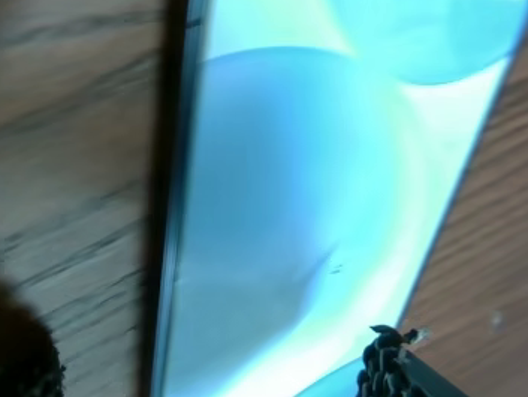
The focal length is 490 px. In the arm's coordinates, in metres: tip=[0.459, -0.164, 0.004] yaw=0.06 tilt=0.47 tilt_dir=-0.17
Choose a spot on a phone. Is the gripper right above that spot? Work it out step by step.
Phone: pixel (350, 33)
Going straight down, the gripper lands at: (182, 352)
Offset right in the image ≈ 0.029 m
Offset up in the image ≈ 0.060 m
Image right, in the arm's axes = (cos(yaw), sin(yaw)) = (cos(0.06), sin(0.06)) = (0.998, 0.060)
Image up, in the arm's axes = (-sin(yaw), cos(yaw)) = (-0.060, 0.998)
Move = offset right * image right + offset up * image up = 0.029 * (0.998, 0.060) + 0.060 * (-0.060, 0.998) = (0.025, 0.062) m
New position = tip + move = (0.459, -0.164) + (0.025, 0.062) = (0.484, -0.102) m
Distance to move = sqrt(0.025^2 + 0.062^2) = 0.067 m
Lined up (within 0.02 m)? 0.067 >= 0.02, so no
